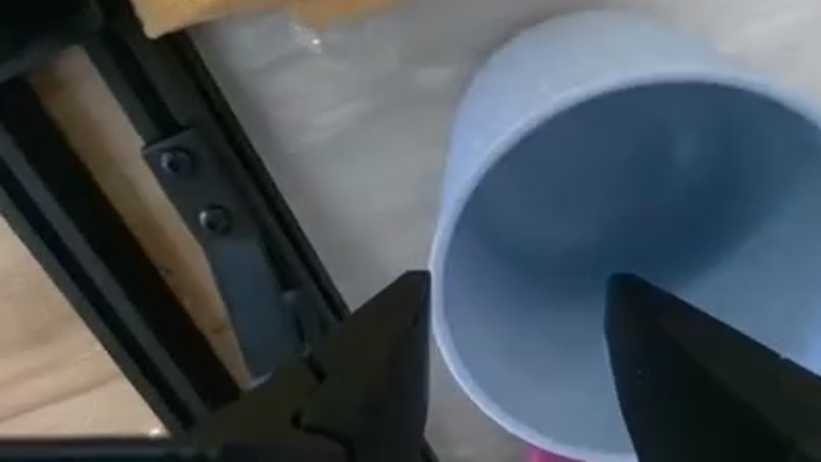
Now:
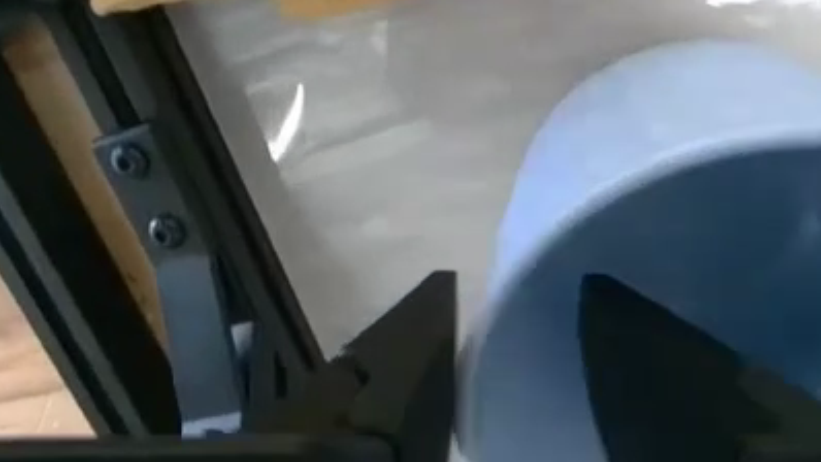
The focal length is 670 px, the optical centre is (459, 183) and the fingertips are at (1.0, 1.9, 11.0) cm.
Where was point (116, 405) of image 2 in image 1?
[173, 384]
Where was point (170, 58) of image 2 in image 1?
[195, 70]
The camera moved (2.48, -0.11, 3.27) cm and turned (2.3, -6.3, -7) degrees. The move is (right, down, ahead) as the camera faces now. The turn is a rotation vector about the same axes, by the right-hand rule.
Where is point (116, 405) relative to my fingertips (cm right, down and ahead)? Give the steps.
Match in image 1: (173, 384)
Lens distortion: small
Without the rotation = (173, 384) rotated by (-2.3, 6.3, 7) degrees = (231, 374)
Shift in x = 231 - 116 = 115 px
Pixels from centre = 231 - 459 = -228 px
Depth = (focal length · move right - pixels from centre · move ahead) / shift = (670 · 2.48 - (-228) · 3.27) / 115 = (1661.6 - (-745.56)) / 115 = 2407.16 / 115 = 20.9 cm
Right of the camera ≈ -10.8 cm
Down from the camera ≈ 7.0 cm
Offset = (right, down, depth) - fingertips = (-10.8, 7.0, 20.9) - (1.0, 1.9, 11.0) = (-11.8, 5.1, 9.9) cm
If I closed now, would that point be between the fingertips? no
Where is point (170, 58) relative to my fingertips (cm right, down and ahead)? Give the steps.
Match in image 1: (195, 70)
Lens distortion: small
Without the rotation = (195, 70) rotated by (-2.3, 6.3, 7) degrees = (291, 75)
Shift in x = 291 - 170 = 121 px
Pixels from centre = 291 - 459 = -168 px
Depth = (focal length · move right - pixels from centre · move ahead) / shift = (670 · 2.48 - (-168) · 3.27) / 121 = (1661.6 - (-549.36)) / 121 = 2210.96 / 121 = 18.3 cm
Right of the camera = (x - centre x) · depth / focal length = (170 - 459) · 18.3 / 670 = -7.9 cm
Down from the camera = (y - centre y) · depth / focal length = (58 - 183) · 18.3 / 670 = -3.4 cm
Offset = (right, down, depth) - fingertips = (-7.9, -3.4, 18.3) - (1.0, 1.9, 11.0) = (-8.9, -5.3, 7.3) cm
If I closed now, would that point be between the fingertips? no
